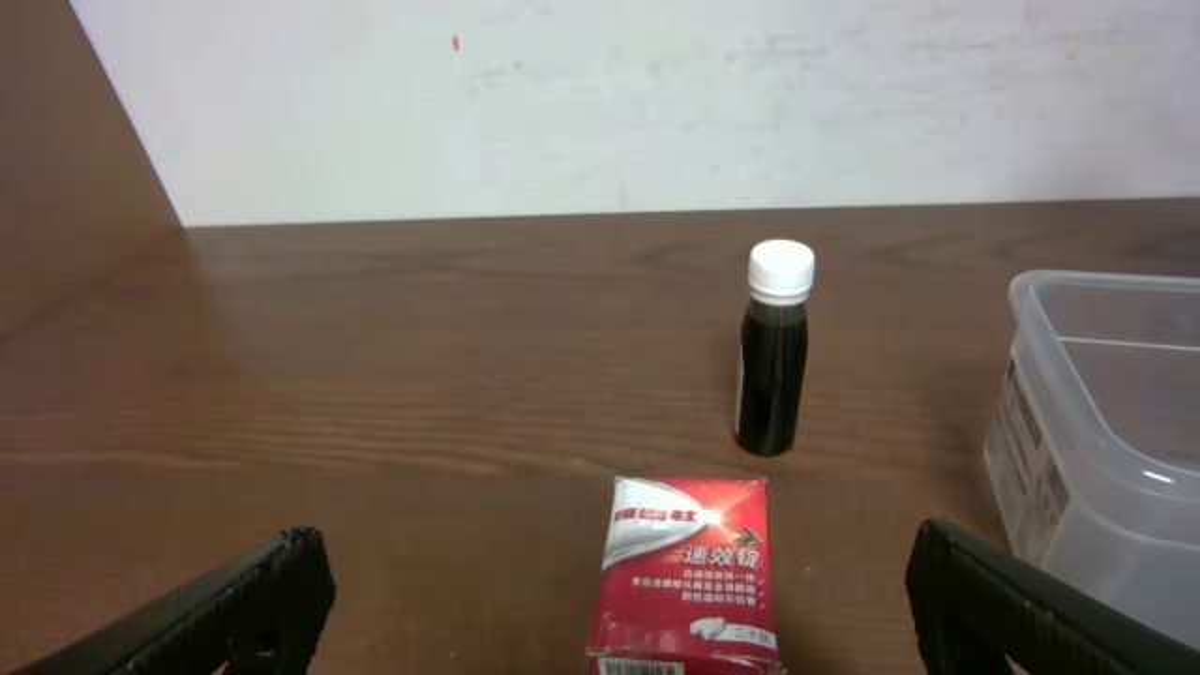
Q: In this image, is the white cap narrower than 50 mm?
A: Yep.
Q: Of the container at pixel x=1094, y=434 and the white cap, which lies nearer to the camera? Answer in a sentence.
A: Between the container at pixel x=1094, y=434 and the white cap, the one closer to the camera is the container.
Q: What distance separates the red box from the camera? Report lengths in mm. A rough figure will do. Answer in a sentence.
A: The camera sees the red box at a depth of 221 mm.
